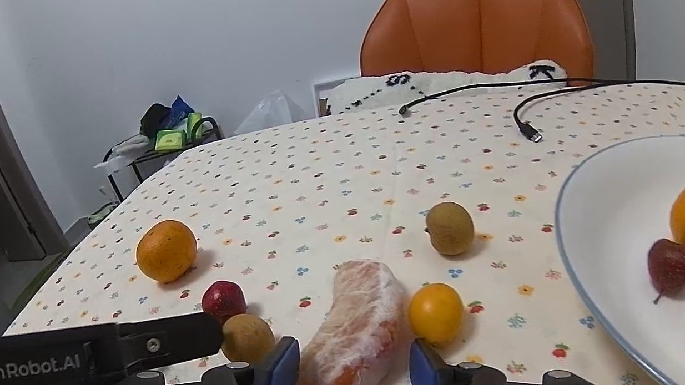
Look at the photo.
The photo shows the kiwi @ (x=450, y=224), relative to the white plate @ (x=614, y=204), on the left.
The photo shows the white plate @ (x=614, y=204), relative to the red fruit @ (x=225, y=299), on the right.
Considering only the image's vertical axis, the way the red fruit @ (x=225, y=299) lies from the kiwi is down.
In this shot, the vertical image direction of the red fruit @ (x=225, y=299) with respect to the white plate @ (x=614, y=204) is down.
